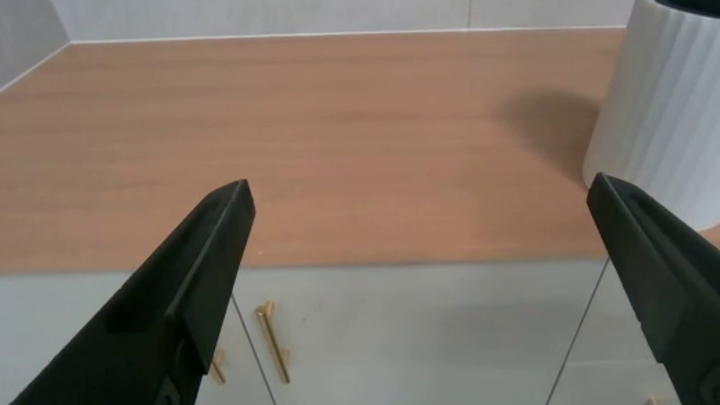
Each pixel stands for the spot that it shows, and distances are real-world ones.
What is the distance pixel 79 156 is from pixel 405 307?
45.1 centimetres

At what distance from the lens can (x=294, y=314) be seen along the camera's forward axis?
19.92 inches

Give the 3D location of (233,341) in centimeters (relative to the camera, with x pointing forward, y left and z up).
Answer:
(54.9, 15.2, -16.9)

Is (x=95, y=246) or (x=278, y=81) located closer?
(x=95, y=246)

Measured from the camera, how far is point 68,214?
498 millimetres

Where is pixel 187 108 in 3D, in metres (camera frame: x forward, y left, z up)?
(0.677, 0.252, 0.137)

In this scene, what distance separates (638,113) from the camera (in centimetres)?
39.6

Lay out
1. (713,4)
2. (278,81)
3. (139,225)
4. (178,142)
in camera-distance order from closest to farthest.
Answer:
(713,4) → (139,225) → (178,142) → (278,81)

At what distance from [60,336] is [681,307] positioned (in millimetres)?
622

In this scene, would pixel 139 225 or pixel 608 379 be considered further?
pixel 608 379

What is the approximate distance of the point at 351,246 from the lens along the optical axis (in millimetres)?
435

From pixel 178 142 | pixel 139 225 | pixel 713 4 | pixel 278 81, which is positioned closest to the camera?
pixel 713 4

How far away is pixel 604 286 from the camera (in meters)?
0.480

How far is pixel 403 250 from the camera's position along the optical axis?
42.9 cm

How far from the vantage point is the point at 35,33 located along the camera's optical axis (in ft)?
2.762

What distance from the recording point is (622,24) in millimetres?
881

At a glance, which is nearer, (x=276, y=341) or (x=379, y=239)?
(x=379, y=239)

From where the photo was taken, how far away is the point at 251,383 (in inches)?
24.63

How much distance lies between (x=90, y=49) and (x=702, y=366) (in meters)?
1.045

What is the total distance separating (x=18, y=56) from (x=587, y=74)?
96.9 centimetres

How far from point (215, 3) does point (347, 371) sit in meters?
0.712

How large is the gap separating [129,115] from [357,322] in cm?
44.8

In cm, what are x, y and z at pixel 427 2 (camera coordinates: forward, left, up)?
(86.7, -13.2, 38.8)
